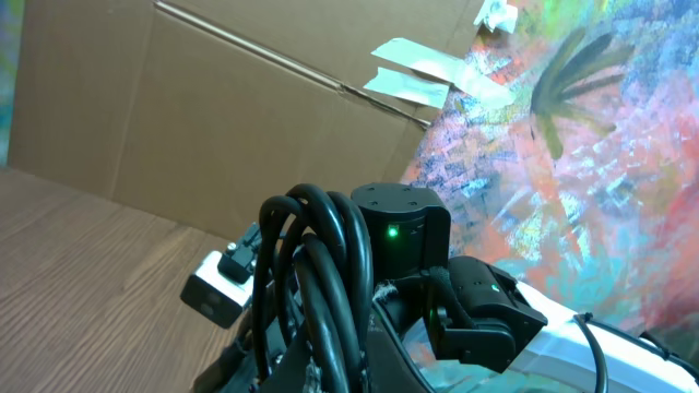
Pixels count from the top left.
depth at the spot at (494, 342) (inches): 10
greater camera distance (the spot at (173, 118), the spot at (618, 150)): spot at (618, 150)
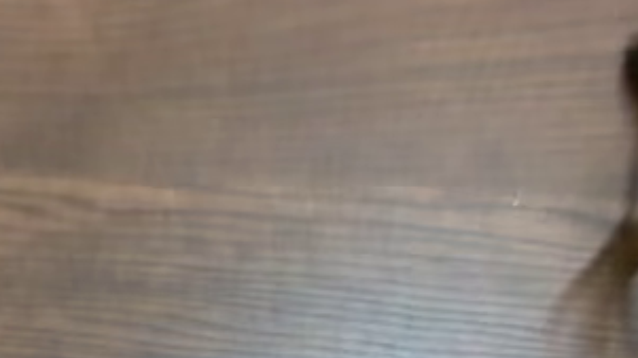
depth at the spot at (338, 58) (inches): 12
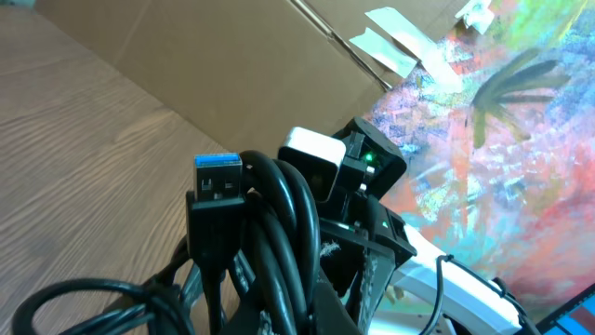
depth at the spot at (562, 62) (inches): 31
